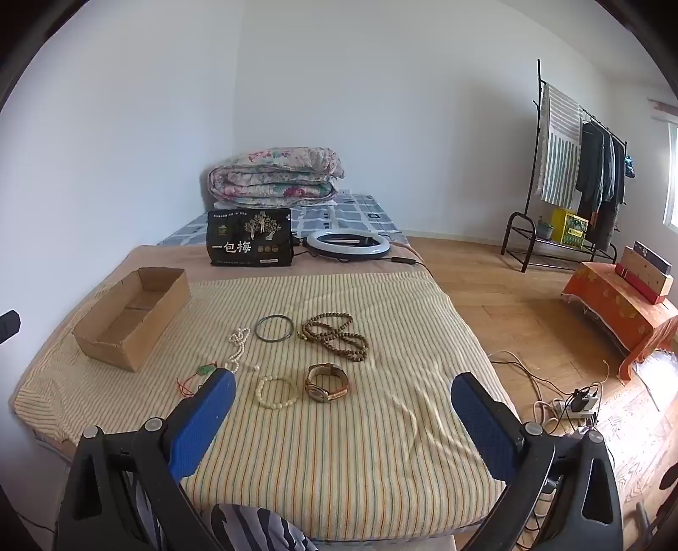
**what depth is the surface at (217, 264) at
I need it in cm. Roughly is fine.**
66 centimeters

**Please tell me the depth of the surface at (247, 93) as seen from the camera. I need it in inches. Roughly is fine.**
52 inches

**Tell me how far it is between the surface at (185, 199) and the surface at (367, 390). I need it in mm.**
1238 millimeters

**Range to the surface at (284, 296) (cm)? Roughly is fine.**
53 centimeters

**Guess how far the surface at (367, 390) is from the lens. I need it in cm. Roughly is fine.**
34 centimeters

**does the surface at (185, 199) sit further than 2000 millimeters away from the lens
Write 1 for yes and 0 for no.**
0

